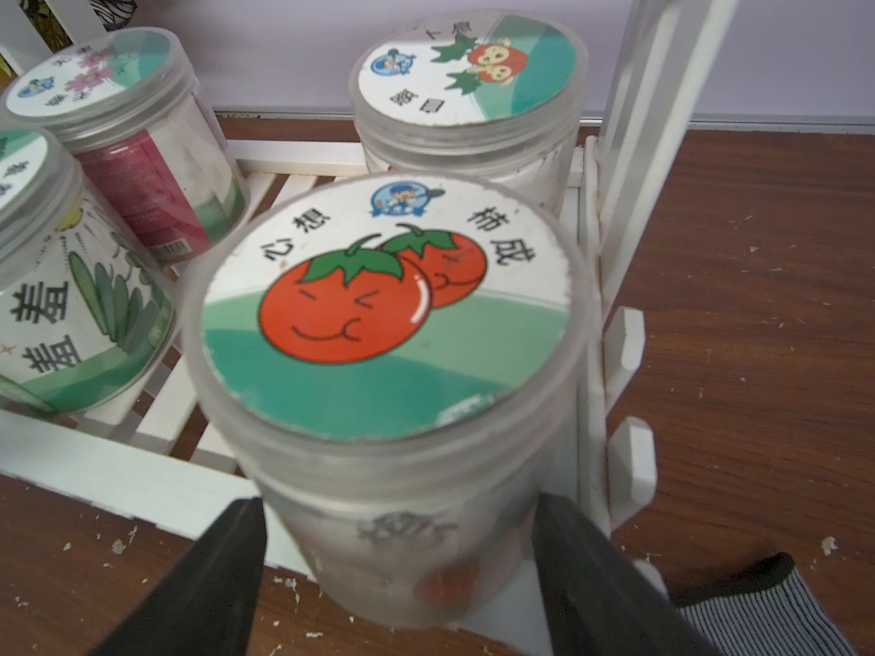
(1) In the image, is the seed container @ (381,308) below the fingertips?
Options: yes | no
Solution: no
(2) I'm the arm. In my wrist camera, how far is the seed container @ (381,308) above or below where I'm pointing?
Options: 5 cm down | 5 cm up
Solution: 5 cm up
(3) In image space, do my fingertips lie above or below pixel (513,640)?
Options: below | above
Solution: above
